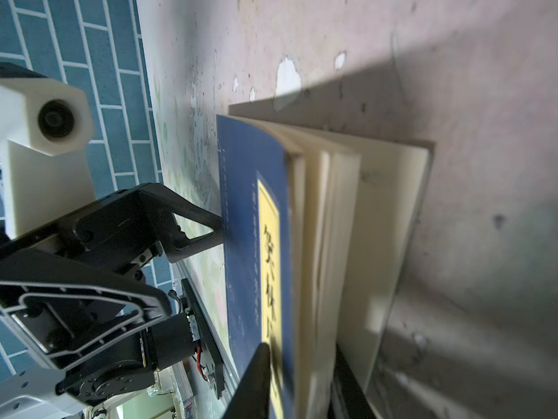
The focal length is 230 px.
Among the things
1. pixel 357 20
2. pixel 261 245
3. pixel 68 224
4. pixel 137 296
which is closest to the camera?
pixel 357 20

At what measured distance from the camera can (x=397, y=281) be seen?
6.6 centimetres

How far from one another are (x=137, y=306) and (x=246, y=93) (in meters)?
0.12

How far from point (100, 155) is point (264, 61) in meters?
0.54

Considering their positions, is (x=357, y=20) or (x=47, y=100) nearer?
(x=357, y=20)

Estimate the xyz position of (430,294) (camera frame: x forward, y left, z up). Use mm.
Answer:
(58, -40, -21)

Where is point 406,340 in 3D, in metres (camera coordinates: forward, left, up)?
(0.066, -0.038, -0.036)

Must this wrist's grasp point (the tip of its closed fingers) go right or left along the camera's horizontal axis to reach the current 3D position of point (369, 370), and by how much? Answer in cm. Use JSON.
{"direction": "right", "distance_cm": 2.7}

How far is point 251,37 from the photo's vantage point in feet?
0.39

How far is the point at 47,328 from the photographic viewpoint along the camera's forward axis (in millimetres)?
126

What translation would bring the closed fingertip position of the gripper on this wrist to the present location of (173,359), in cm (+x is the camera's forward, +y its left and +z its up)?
(23.1, 14.7, -13.6)

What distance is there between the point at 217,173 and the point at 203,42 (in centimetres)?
8.7

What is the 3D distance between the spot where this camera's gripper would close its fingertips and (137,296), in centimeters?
8.2

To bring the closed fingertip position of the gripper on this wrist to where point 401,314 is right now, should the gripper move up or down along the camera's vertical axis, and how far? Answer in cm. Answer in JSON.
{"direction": "up", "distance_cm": 2.5}

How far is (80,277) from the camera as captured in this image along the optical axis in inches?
4.77

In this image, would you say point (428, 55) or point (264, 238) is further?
point (264, 238)

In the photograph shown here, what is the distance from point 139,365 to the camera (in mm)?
293

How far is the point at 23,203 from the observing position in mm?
145

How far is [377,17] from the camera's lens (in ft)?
0.20

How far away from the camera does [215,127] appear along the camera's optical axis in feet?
0.60

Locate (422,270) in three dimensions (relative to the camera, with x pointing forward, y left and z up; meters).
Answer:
(0.059, -0.038, -0.015)

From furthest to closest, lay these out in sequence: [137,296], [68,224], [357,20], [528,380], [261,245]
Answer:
[68,224]
[137,296]
[261,245]
[357,20]
[528,380]

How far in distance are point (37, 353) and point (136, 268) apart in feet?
0.21

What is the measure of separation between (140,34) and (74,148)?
0.49 metres

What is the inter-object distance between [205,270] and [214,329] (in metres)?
0.07

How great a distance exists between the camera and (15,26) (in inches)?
16.56

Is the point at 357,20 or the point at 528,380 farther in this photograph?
the point at 357,20
